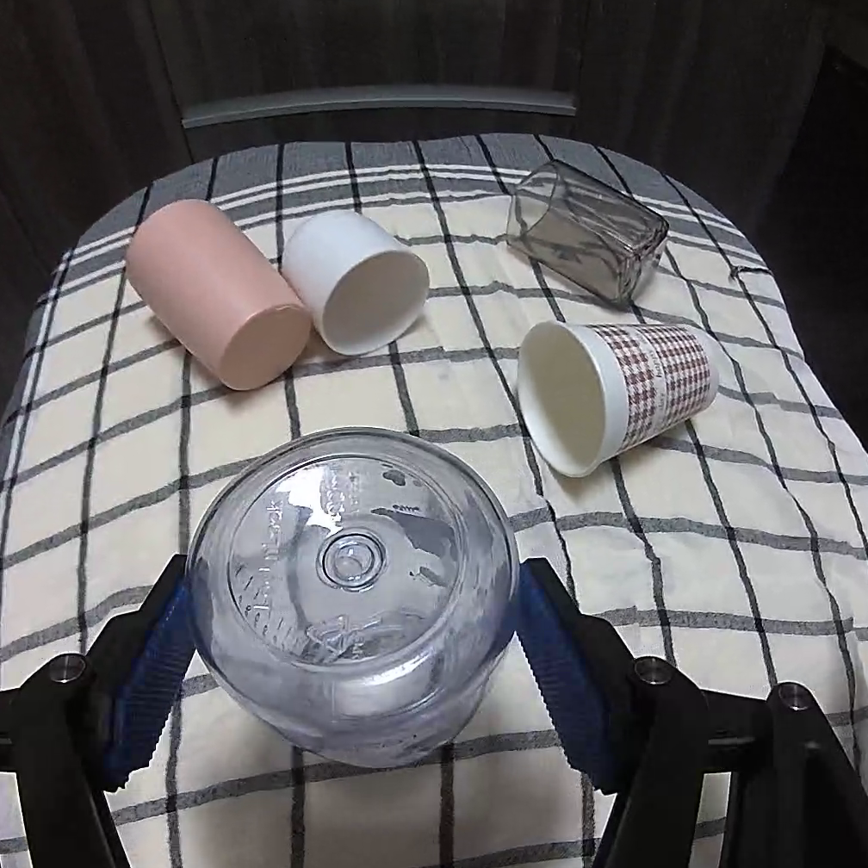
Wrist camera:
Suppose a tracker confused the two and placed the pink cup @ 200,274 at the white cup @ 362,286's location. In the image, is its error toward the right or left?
right
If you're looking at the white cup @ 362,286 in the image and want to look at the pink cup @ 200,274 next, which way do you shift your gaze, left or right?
left
